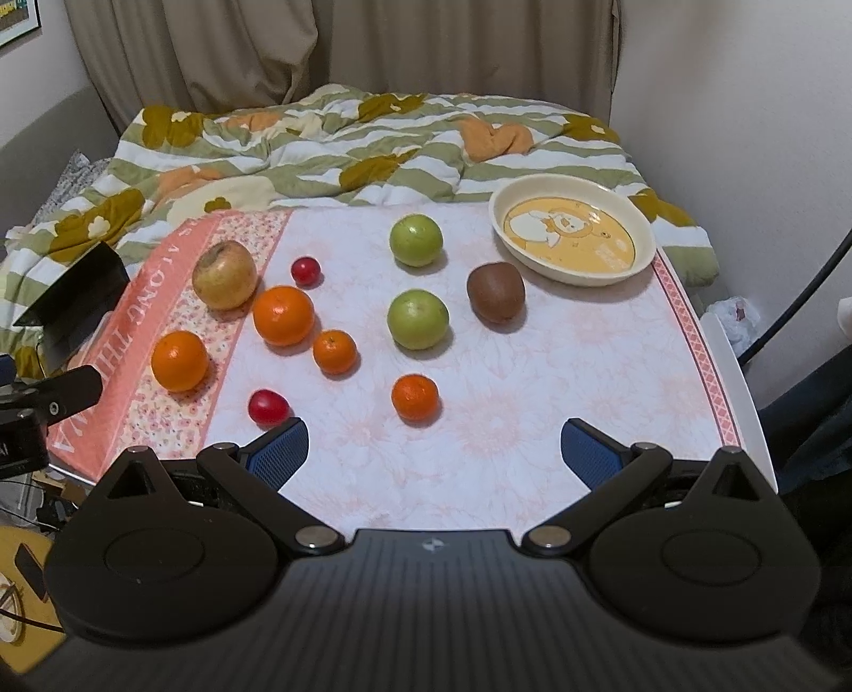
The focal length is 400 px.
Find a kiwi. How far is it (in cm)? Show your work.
Position in the image: (495, 287)
Endpoints: (489, 264), (505, 322)
Size in pixels = √((505 − 489)² + (322 − 264)²) = 60 px
True size ≈ 5.7 cm
Depth = focal length × true size / size in pixels = 400 × 5.7 / 60 = 38.0 cm
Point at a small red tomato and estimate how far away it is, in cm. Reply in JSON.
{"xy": [267, 407], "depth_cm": 29.4}
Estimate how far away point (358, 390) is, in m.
0.330
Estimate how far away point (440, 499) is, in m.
0.270
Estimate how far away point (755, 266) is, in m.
0.672
